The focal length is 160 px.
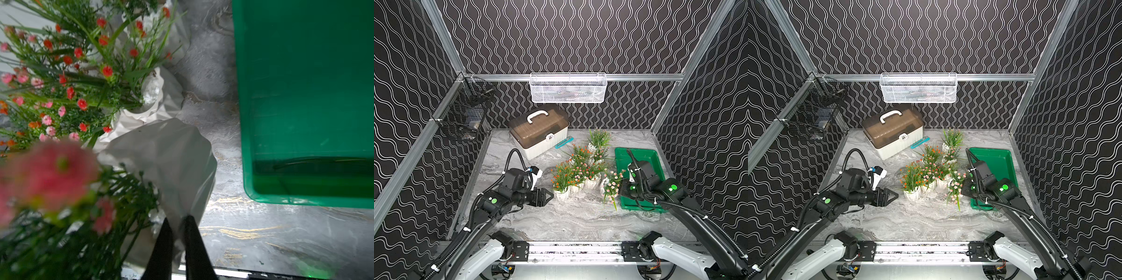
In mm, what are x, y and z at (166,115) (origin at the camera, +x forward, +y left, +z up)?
(262, 34, 38)

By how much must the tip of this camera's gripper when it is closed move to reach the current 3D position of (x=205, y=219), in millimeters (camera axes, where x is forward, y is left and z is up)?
(191, -36, -85)

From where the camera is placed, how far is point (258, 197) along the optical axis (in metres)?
0.205

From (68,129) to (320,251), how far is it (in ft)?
1.256

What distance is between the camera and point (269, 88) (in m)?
0.248

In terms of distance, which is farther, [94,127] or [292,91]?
[292,91]

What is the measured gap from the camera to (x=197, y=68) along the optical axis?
282 mm

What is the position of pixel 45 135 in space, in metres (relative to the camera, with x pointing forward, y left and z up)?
(0.197, 0.186, 0.006)

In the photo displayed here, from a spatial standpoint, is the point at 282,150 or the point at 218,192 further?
the point at 218,192

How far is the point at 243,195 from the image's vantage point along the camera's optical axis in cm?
26.7

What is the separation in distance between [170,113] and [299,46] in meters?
0.215

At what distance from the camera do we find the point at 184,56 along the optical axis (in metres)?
0.289

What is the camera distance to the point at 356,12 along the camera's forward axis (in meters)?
0.215

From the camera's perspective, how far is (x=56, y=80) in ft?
0.538

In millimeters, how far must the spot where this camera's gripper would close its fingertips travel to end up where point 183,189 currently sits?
21

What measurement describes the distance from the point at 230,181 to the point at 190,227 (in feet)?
0.672

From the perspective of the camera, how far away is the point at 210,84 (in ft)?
0.908

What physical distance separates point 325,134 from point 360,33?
0.425ft

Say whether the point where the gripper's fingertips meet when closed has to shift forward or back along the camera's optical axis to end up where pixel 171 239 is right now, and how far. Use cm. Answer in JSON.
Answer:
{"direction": "back", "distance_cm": 1.9}

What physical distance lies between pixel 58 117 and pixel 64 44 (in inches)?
3.50

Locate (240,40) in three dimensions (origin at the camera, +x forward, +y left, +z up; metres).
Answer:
(0.205, -0.069, 0.120)

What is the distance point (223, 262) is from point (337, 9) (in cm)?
39.7

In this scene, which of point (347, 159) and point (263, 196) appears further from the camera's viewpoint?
point (347, 159)

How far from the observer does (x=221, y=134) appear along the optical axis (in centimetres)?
27.5

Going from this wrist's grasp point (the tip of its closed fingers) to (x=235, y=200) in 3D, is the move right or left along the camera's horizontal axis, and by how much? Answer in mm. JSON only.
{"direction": "right", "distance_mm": 84}
